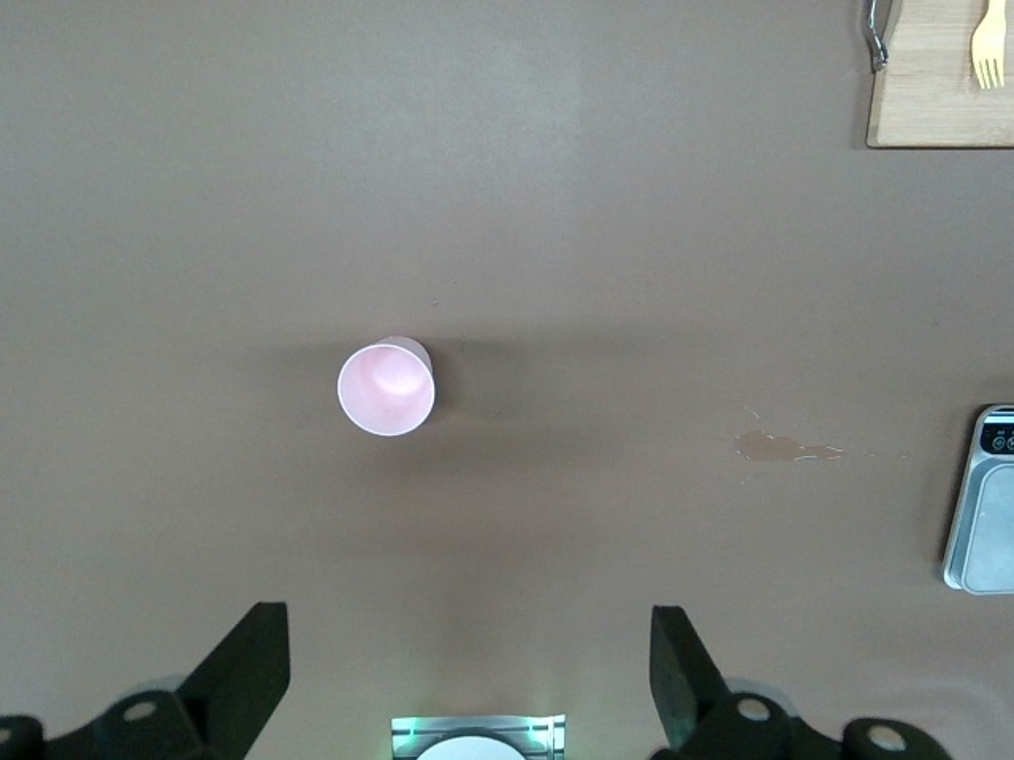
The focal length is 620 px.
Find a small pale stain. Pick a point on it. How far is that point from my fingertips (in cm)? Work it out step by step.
Where the fingertips would meet: pixel (473, 618), depth ≈ 16.4 cm
Small pale stain: pixel (758, 447), depth ≈ 60.3 cm
Forward = object depth − fingertip depth = 60.3 − 16.4 = 43.9 cm
Right of the fingertips ≈ 25.3 cm
Down from the fingertips ≈ -0.3 cm
Straight-line distance = √(forward² + right² + down²) = √(43.9² + 25.3² + (-0.3)²) = 50.7 cm
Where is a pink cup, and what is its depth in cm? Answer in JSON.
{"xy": [385, 380], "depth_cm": 56.3}
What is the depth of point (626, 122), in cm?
51.2
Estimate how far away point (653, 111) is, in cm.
51.1
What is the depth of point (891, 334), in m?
0.575
